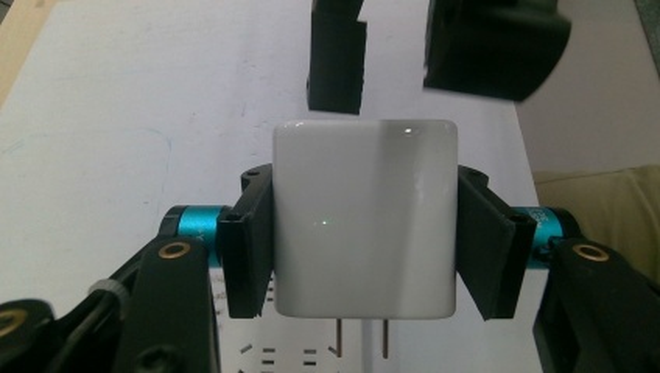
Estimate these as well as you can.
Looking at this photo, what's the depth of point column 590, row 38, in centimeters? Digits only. 113.7
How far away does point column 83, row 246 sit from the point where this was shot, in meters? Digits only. 0.273
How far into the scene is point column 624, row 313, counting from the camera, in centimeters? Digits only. 5.2
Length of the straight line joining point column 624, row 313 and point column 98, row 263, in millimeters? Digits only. 316
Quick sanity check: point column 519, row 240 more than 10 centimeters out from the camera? nope
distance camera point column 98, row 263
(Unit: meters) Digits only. 0.266
